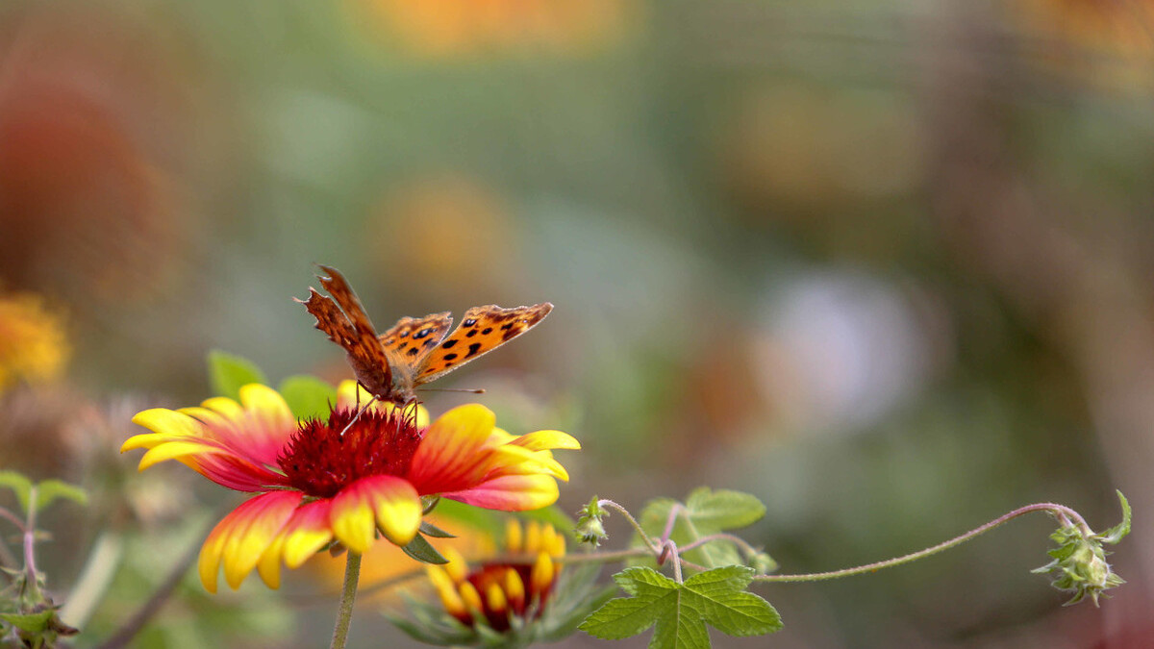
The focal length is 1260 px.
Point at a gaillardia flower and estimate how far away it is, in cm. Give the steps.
Pixel: (339, 471)
Endpoints: (142, 468), (578, 447)
Size in pixels = √((578 - 142)² + (468 - 447)²) = 437 px
Actual size ≈ 6.4 cm
Depth = focal length × actual size / size in pixels = 1260 × 6.4 / 437 = 18.5 cm
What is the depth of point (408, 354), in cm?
21.3
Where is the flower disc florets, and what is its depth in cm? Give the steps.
Pixel: (348, 449)
Endpoints: (281, 468), (420, 431)
Size in pixels = √((420 - 281)² + (468 - 431)²) = 144 px
Actual size ≈ 2.2 cm
Depth = focal length × actual size / size in pixels = 1260 × 2.2 / 144 = 19.2 cm
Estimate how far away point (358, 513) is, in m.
0.167
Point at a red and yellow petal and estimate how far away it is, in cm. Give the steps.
Pixel: (220, 436)
Endpoints: (121, 446), (289, 436)
Size in pixels = √((289 - 121)² + (446 - 436)²) = 168 px
Actual size ≈ 2.6 cm
Depth = focal length × actual size / size in pixels = 1260 × 2.6 / 168 = 19.5 cm
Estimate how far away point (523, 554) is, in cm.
22.6
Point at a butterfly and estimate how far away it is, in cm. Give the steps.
Pixel: (412, 339)
Endpoints: (317, 328), (539, 321)
Size in pixels = √((539 - 317)² + (328 - 321)²) = 222 px
Actual size ≈ 3.5 cm
Depth = focal length × actual size / size in pixels = 1260 × 3.5 / 222 = 19.9 cm
